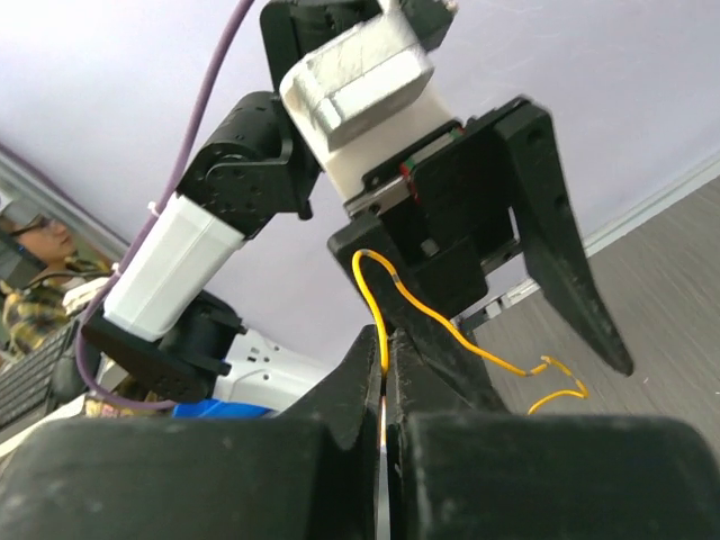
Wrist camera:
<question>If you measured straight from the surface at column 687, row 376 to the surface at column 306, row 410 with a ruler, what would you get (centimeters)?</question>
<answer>53.8 centimeters</answer>
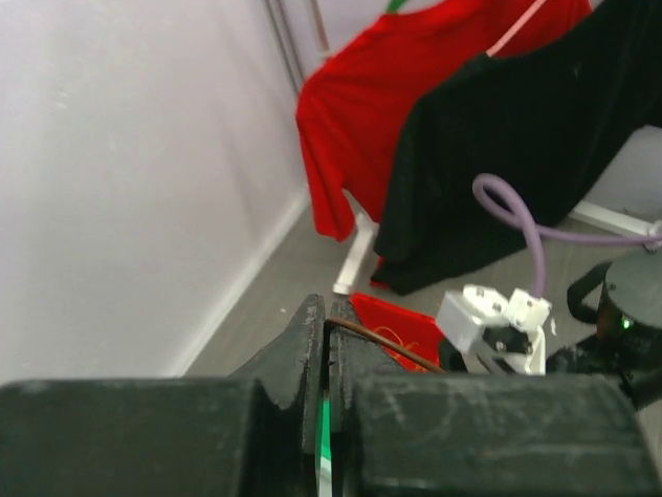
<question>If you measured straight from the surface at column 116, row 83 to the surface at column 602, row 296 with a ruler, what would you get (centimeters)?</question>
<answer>64.5 centimeters</answer>
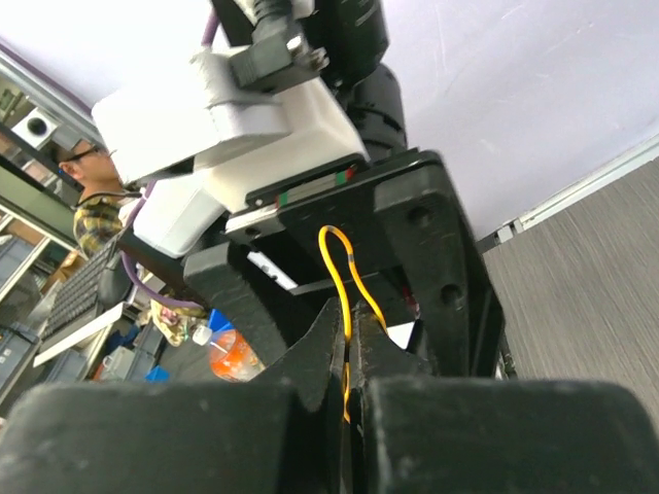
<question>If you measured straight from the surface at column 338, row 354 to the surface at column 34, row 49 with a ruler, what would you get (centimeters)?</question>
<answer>72.5 centimeters</answer>
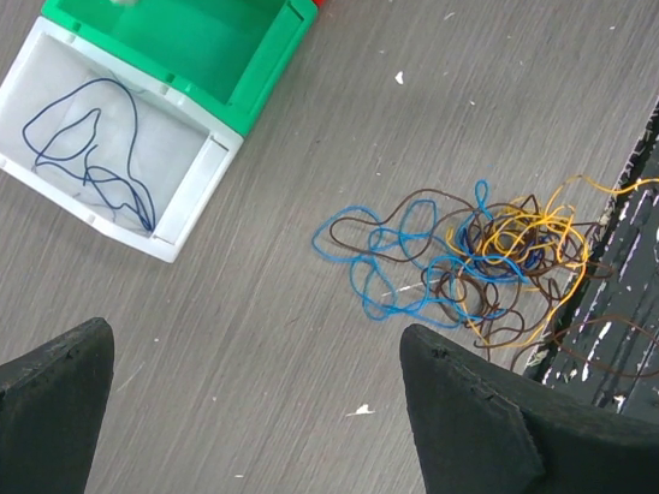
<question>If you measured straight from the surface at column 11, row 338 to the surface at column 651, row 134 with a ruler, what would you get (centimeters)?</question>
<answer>57.8 centimeters</answer>
